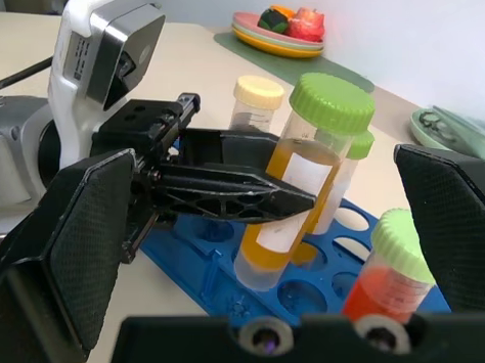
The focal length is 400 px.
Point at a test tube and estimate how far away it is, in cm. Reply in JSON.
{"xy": [258, 95], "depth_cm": 26.1}
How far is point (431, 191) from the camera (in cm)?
8.7
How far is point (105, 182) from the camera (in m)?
0.085
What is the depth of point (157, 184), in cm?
18.1
